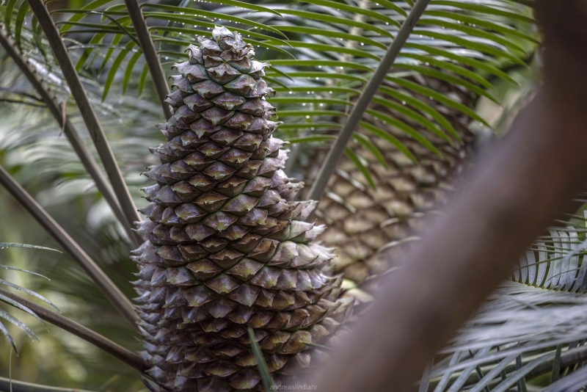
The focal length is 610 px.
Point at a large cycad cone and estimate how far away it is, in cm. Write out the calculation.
Pixel: (391, 195)
Opposite edges: (334, 266), (470, 100)
Span in pixels = sqrt((470 - 334)**2 + (266 - 100)**2) = 215 px
Actual span ~ 29.0 cm
Depth = focal length * actual span / span in pixels = 610 * 29.0 / 215 = 82.3 cm
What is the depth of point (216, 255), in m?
0.456
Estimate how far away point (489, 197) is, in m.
0.296
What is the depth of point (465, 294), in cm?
29.8
